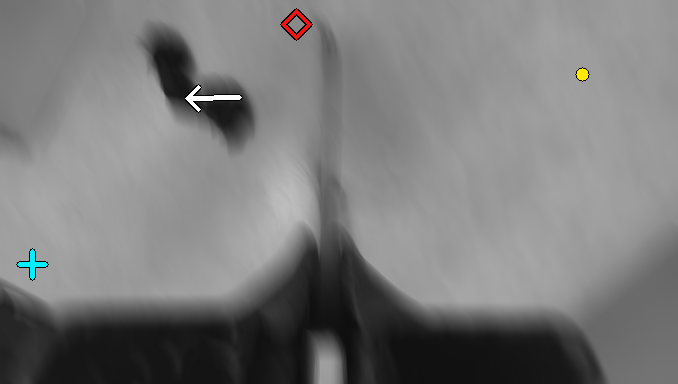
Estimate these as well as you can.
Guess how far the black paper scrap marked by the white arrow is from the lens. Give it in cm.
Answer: 26.5 centimetres.
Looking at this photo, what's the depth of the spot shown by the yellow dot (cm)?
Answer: 31.3 centimetres.
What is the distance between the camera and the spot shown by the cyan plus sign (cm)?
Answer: 29.3 centimetres.
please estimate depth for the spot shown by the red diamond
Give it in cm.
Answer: 26.3 centimetres.
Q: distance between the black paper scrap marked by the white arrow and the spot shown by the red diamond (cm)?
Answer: 10.1 centimetres.
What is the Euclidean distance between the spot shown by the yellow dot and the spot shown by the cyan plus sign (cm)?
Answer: 51.5 centimetres.
